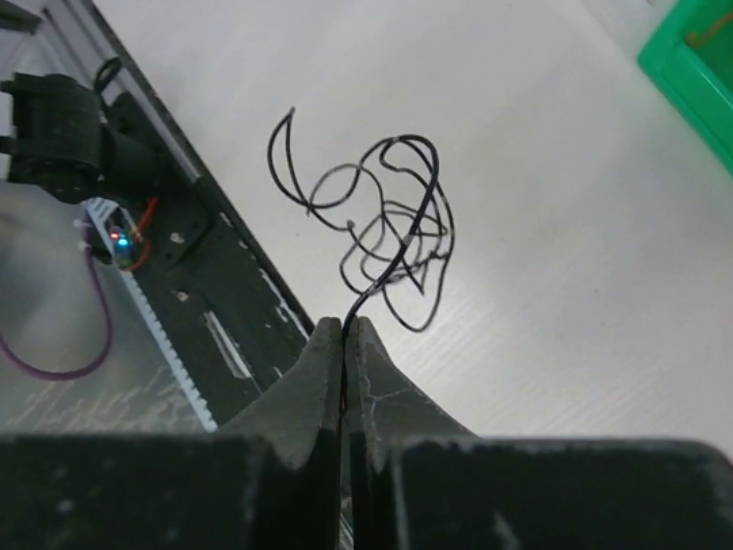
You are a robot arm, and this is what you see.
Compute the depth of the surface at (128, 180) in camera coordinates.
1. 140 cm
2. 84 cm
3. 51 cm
3.

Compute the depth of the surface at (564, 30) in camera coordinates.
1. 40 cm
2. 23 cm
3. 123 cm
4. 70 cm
1.

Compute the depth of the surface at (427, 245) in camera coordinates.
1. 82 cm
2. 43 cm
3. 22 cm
2.

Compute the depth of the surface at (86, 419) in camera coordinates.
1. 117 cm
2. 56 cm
2.

